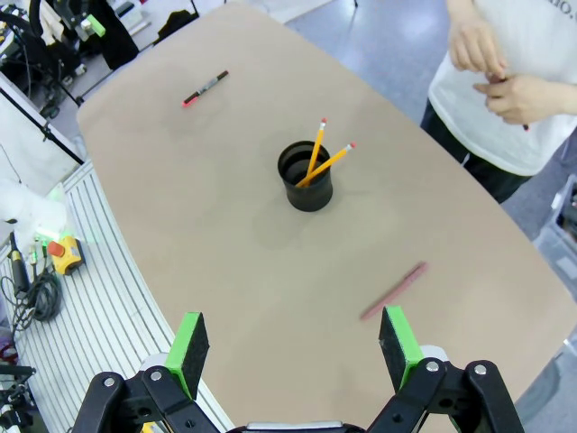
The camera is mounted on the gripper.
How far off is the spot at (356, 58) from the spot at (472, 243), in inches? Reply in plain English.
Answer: The distance of the spot at (472, 243) from the spot at (356, 58) is about 70.6 inches.
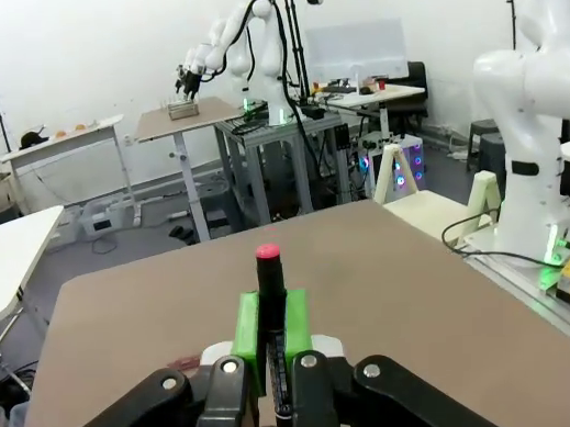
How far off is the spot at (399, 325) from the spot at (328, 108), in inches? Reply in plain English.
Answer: The distance of the spot at (328, 108) from the spot at (399, 325) is about 86.7 inches.
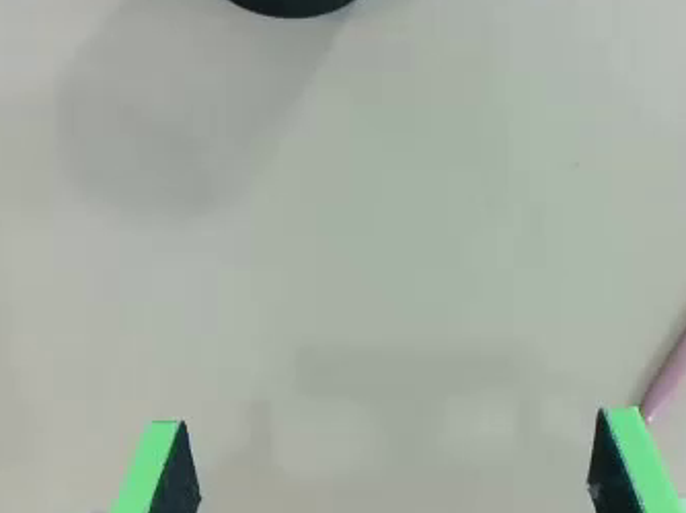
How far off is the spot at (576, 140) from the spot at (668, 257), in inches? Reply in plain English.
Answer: The distance of the spot at (668, 257) from the spot at (576, 140) is about 2.4 inches.
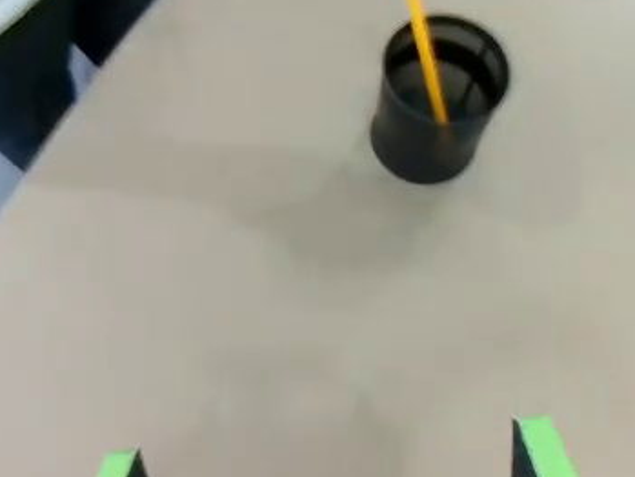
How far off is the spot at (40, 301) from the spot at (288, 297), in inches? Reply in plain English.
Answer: The distance of the spot at (288, 297) from the spot at (40, 301) is about 7.3 inches.
